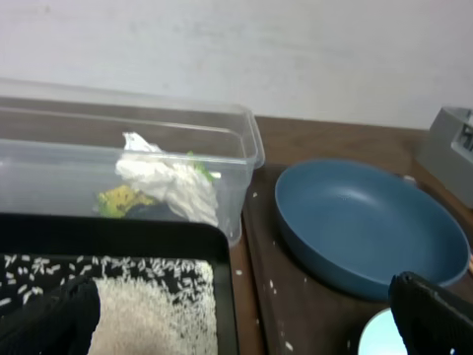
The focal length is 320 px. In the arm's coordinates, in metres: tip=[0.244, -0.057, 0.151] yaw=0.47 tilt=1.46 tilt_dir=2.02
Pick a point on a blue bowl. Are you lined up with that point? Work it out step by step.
Blue bowl: pixel (369, 230)
Going straight down, the gripper lands: below the image
Offset right in the image ≈ 0.181 m
Offset up in the image ≈ 0.226 m
Image right, in the arm's axes = (cos(yaw), sin(yaw)) = (cos(0.47), sin(0.47)) = (0.892, 0.453)
Image up, in the arm's axes = (-sin(yaw), cos(yaw)) = (-0.453, 0.892)
Move = offset right × image right + offset up × image up = 0.181 × (0.892, 0.453) + 0.226 × (-0.453, 0.892) = (0.059, 0.284) m
New position = tip + move = (0.244, -0.057) + (0.059, 0.284) = (0.303, 0.227) m
Length of the move = √(0.059² + 0.284²) = 0.290 m
Lined up (within 0.02 m)? 0.290 ≥ 0.02, so no
